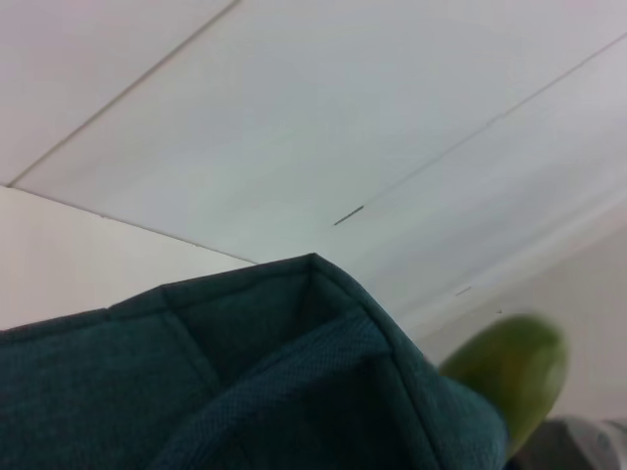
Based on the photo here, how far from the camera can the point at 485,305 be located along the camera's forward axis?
67.26 inches

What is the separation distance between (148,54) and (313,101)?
0.505ft

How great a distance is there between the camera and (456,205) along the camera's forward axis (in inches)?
33.66

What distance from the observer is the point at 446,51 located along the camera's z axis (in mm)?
500

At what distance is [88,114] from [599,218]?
1.26m

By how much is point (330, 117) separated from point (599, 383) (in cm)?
141.6

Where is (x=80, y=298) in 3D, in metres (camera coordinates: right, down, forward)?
(-0.163, 0.044, 0.432)

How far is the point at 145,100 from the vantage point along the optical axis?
399mm

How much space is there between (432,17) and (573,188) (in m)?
0.70

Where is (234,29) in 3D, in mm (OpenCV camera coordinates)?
(-46, -131, 377)

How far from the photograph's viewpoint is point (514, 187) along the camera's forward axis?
2.944 feet

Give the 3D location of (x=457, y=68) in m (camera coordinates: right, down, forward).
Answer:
(0.132, -0.150, 0.531)

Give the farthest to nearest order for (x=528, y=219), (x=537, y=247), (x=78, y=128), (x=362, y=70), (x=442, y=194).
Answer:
1. (x=537, y=247)
2. (x=528, y=219)
3. (x=442, y=194)
4. (x=362, y=70)
5. (x=78, y=128)

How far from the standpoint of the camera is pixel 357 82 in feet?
1.58

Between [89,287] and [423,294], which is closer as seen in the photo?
[89,287]

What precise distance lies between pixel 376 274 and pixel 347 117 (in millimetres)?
499

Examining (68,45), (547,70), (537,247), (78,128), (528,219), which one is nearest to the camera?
(68,45)

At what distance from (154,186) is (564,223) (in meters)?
1.01

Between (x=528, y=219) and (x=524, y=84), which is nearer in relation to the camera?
(x=524, y=84)

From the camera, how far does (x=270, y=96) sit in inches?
17.74

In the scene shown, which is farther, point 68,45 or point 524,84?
point 524,84

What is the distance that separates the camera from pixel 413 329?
156.2cm

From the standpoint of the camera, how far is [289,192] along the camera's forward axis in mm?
599
